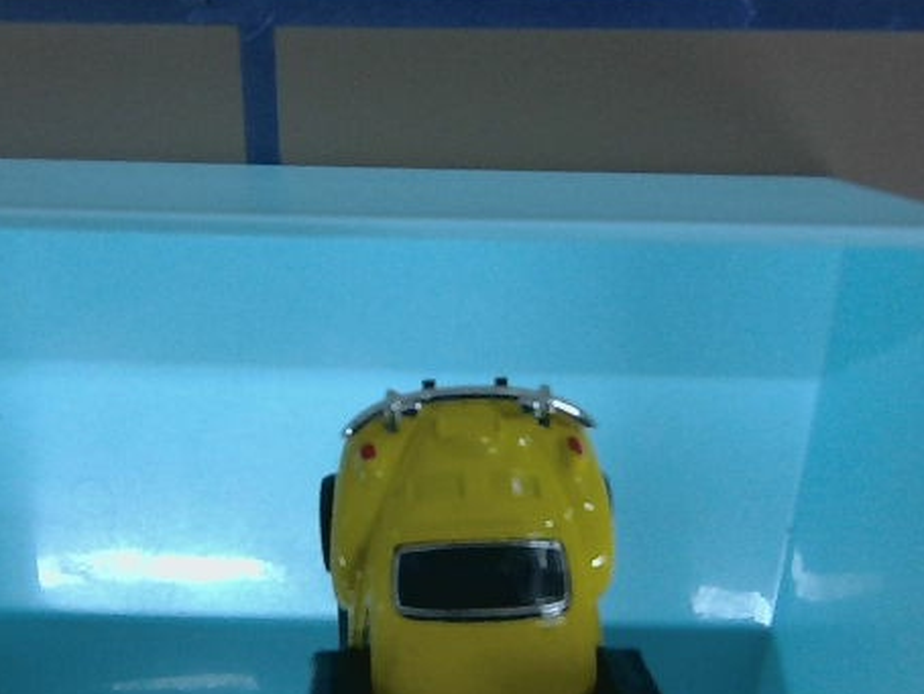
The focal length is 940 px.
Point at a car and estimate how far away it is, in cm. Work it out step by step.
Location: (469, 536)
Edge pixels: (342, 615), (599, 615)
Span in pixels = 599 - 342 = 257 px
Actual span: about 4.1 cm
Depth = focal length * actual span / span in pixels = 940 * 4.1 / 257 = 15.0 cm
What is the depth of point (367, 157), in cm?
27.7
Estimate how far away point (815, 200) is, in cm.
22.5
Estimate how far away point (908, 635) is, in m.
0.253
